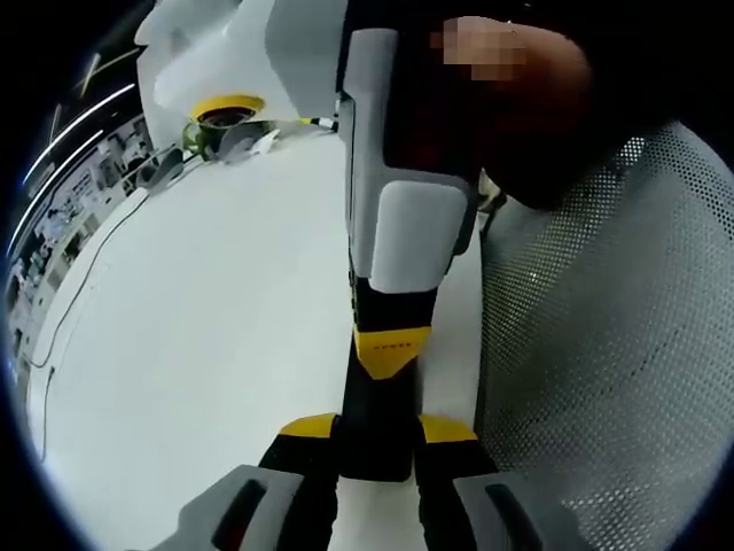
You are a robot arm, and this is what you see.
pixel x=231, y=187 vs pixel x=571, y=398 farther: pixel x=231, y=187
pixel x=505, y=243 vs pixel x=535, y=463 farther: pixel x=505, y=243
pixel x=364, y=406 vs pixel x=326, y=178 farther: pixel x=326, y=178
